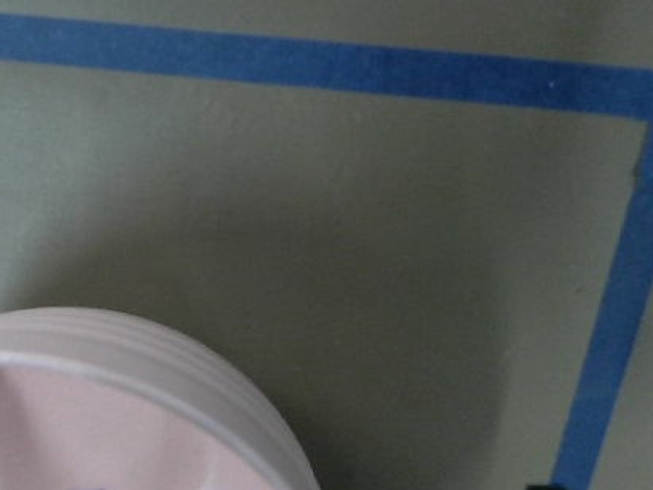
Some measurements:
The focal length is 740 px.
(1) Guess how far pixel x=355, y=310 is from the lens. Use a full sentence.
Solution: The camera's distance to pixel x=355, y=310 comes out to 17.5cm.
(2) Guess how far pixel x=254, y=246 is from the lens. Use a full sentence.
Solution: The camera's distance to pixel x=254, y=246 comes out to 16.9cm.
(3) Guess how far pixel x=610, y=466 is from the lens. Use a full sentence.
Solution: The camera's distance to pixel x=610, y=466 comes out to 19.0cm.
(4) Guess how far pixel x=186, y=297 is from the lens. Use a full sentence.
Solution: The camera's distance to pixel x=186, y=297 comes out to 17.5cm.
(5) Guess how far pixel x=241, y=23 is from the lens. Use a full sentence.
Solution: The camera's distance to pixel x=241, y=23 comes out to 15.1cm.
